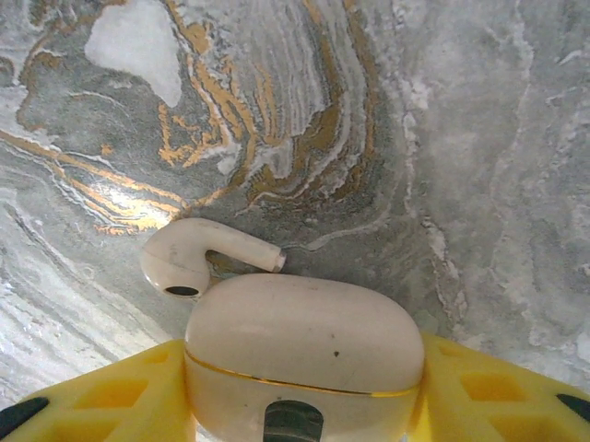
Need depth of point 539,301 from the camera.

~0.087 m

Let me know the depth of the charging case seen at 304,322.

~0.072 m

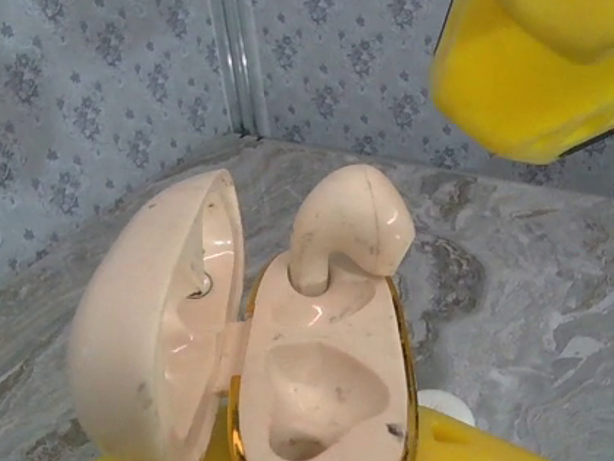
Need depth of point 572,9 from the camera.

~0.067 m

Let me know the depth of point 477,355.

~0.424 m

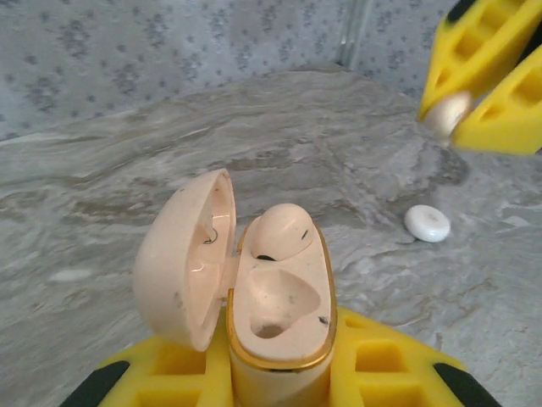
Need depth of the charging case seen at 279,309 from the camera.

~0.070 m

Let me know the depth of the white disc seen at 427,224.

~0.365 m

